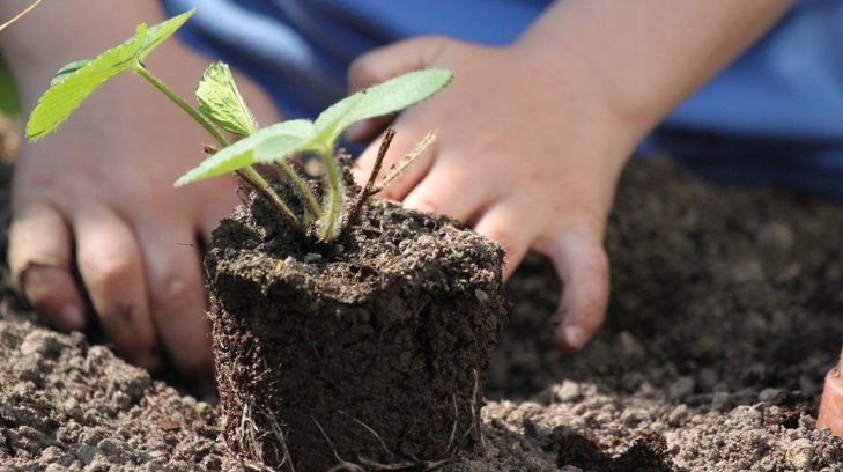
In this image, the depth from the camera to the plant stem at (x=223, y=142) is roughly 26.4 cm.
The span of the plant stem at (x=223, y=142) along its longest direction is 4.3 cm.
